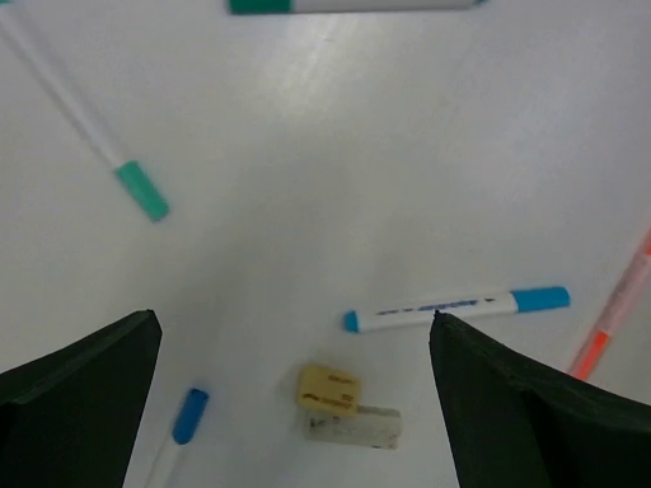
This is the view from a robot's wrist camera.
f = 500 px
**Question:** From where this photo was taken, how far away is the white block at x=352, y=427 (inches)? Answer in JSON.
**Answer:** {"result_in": 10.9}

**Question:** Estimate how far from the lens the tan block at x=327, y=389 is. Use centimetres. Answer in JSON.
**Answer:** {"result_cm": 26.6}

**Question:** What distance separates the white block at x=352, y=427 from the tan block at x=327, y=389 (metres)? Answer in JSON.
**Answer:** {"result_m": 0.031}

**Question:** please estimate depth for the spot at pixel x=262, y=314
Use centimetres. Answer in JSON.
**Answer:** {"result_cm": 26.9}

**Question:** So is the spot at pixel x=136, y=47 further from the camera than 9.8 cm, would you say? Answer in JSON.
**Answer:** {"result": true}

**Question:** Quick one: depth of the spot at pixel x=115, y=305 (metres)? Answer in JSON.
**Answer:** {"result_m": 0.263}

